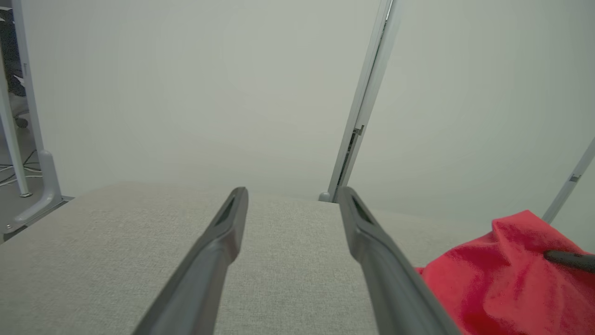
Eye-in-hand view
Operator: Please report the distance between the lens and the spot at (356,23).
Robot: The camera is 65.1 cm from the spot at (356,23).
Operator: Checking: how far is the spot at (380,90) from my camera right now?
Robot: About 72.8 cm.
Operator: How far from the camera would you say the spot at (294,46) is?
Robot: Roughly 66.2 cm.
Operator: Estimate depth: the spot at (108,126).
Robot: About 71.3 cm.
